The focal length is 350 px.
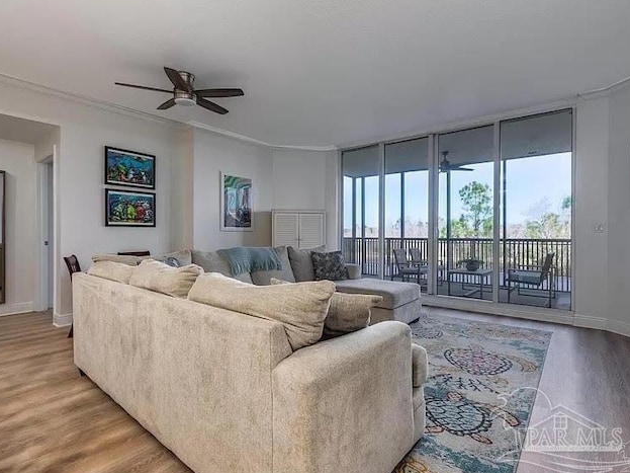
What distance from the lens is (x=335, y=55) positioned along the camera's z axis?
121 inches

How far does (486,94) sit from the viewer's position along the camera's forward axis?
13.0 ft

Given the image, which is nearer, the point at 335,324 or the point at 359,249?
the point at 335,324

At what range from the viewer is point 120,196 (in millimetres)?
4479

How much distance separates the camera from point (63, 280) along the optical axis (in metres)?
4.09

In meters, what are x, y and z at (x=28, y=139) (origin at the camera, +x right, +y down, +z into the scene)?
(-3.64, -1.23, 4.49)

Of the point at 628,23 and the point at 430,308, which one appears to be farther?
the point at 430,308

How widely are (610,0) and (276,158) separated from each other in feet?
15.7

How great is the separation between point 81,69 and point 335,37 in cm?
245

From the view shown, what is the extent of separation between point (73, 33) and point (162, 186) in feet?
7.83

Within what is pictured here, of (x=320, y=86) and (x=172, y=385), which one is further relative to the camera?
(x=320, y=86)

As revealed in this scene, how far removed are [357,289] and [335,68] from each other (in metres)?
2.27

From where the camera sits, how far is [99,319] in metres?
2.21

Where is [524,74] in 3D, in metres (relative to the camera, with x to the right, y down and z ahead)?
(2.07, -1.60, 3.45)

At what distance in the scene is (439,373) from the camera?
2.62 m

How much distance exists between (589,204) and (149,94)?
5168 mm

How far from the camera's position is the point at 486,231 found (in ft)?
16.0

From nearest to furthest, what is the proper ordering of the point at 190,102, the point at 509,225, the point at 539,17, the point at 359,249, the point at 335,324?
the point at 335,324 → the point at 539,17 → the point at 190,102 → the point at 509,225 → the point at 359,249

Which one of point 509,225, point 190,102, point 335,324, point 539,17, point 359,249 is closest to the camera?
point 335,324

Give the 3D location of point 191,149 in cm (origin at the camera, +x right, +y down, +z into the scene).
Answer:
(-174, -123, 496)

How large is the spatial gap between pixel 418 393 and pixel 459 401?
0.68m

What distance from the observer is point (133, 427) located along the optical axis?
1921 mm

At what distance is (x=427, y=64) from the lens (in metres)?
3.24
